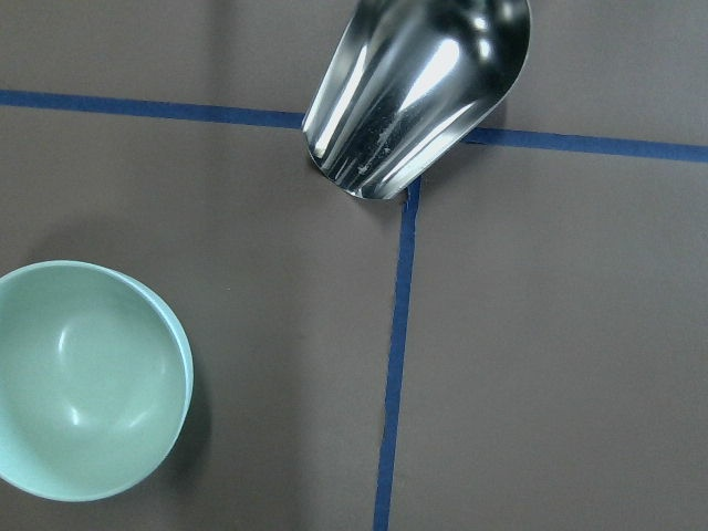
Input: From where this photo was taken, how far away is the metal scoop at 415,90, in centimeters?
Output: Its depth is about 30.6 cm.
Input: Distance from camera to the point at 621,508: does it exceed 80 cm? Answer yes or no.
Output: No
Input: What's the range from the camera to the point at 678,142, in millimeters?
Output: About 324 mm from the camera.
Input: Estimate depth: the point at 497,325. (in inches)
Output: That's 13.2 in.
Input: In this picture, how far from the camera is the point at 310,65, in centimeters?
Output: The point at 310,65 sits about 32.6 cm away.
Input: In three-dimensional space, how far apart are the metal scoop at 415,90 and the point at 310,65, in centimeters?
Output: Roughly 7.1 cm.
